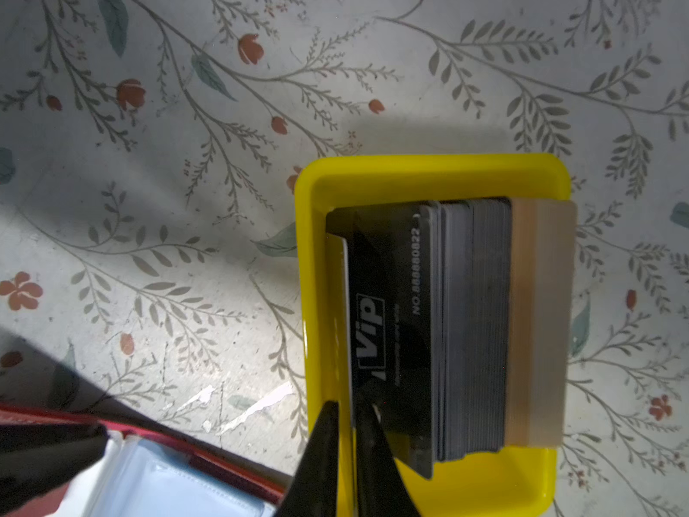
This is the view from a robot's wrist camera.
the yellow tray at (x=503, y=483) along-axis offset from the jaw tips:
0.008 meters
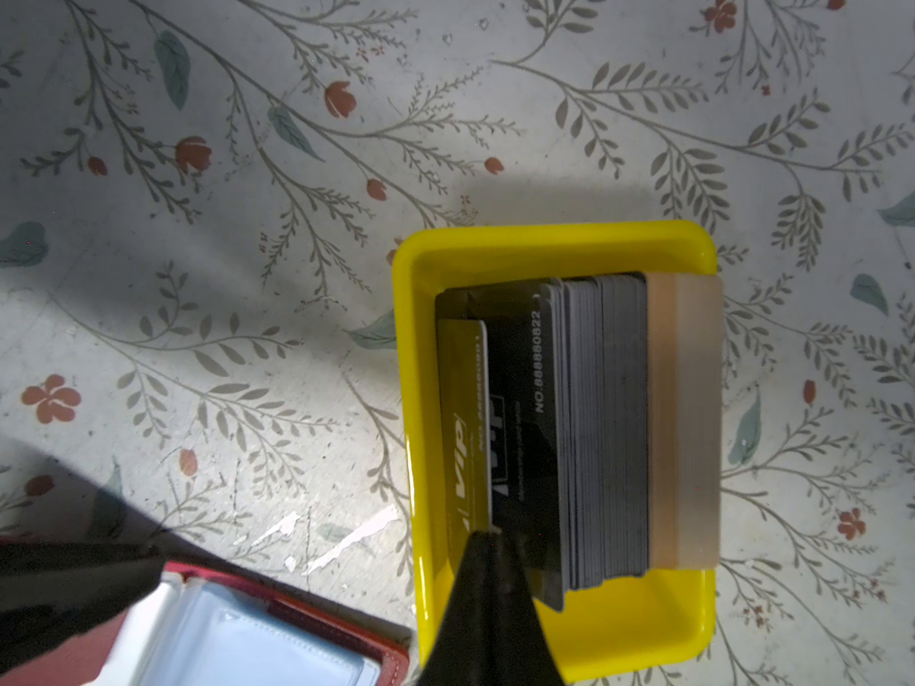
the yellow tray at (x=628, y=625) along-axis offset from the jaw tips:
0.016 meters
